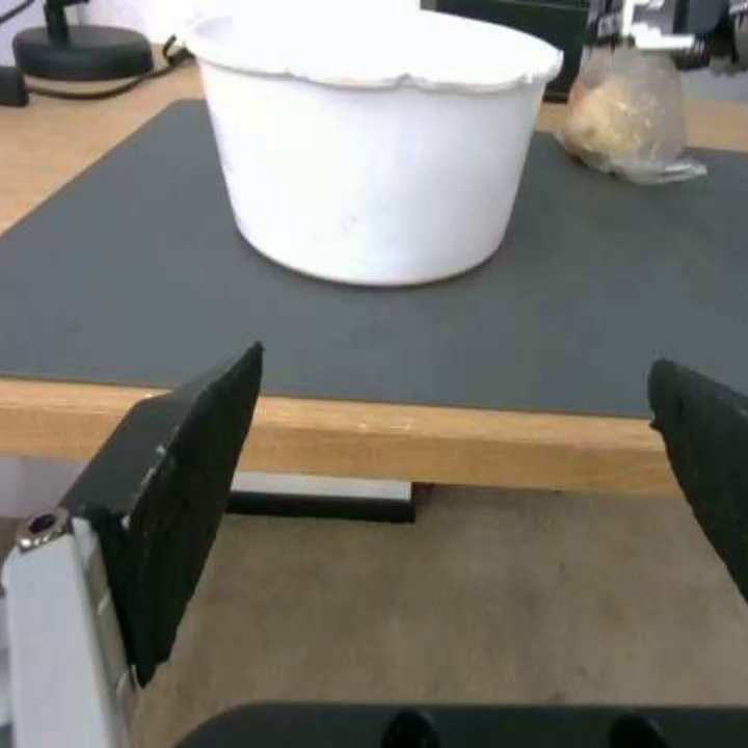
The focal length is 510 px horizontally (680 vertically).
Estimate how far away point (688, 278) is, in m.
0.329
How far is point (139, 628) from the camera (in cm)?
7.7
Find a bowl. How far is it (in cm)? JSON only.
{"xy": [374, 147], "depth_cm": 24.1}
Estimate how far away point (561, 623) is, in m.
1.034
